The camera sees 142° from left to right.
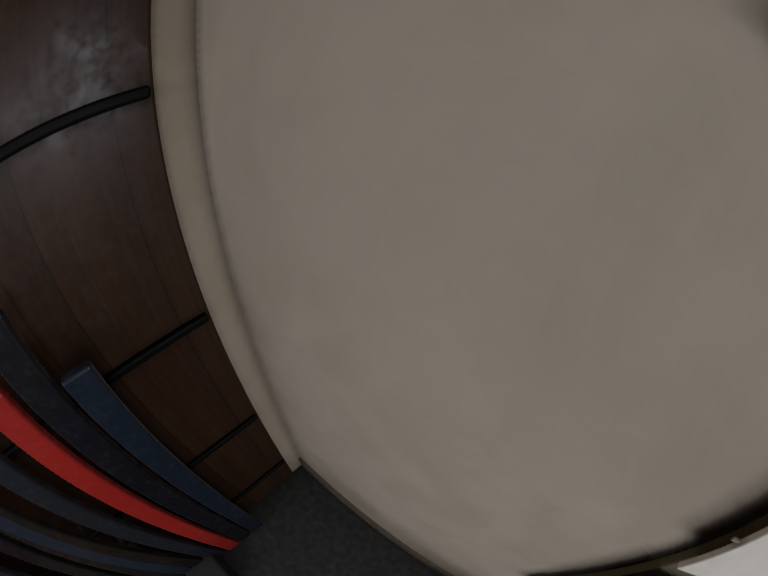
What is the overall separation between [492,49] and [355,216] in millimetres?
239

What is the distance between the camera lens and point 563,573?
1.501 ft

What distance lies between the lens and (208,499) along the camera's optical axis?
2.942 feet

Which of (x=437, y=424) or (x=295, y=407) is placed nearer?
(x=437, y=424)

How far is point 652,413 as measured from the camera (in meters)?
0.207

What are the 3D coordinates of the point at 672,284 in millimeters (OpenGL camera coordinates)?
(220, 3, -162)

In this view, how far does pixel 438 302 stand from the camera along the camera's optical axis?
0.338m

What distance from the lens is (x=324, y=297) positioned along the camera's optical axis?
49.8cm

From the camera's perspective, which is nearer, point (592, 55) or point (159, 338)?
point (592, 55)

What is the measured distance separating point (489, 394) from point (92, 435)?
849 millimetres

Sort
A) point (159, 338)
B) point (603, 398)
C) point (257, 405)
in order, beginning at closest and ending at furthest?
point (603, 398) < point (159, 338) < point (257, 405)

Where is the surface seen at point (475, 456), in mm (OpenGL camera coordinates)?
(149, -275, -438)

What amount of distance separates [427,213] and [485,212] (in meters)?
0.061

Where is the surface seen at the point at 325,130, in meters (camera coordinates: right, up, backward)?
(-0.068, 0.183, -0.323)

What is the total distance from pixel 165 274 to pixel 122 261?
0.402ft

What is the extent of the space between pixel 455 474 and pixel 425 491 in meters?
0.214

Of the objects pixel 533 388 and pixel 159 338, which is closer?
pixel 533 388

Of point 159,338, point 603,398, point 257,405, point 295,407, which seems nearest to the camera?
point 603,398

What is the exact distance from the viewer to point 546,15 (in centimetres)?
13.4

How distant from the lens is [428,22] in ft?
0.618

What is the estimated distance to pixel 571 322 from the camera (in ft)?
0.787

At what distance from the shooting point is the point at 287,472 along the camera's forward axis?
5.476ft

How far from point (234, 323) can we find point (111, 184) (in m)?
0.569
